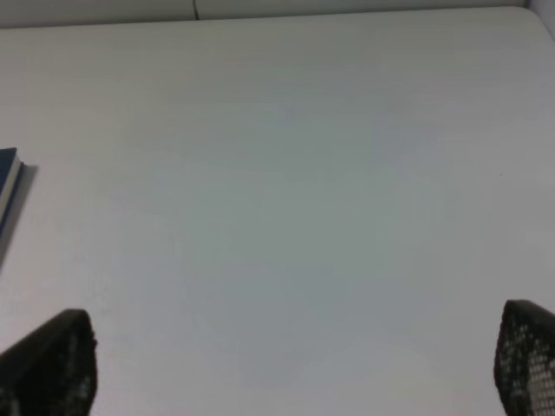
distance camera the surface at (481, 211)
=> 17.5 in, roughly.
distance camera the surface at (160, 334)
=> 15.0 in, roughly.
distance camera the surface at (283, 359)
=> 14.4 in, roughly.
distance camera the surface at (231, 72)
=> 23.1 in, roughly.
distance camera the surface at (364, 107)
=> 21.1 in, roughly.
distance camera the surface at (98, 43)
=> 25.1 in, roughly.
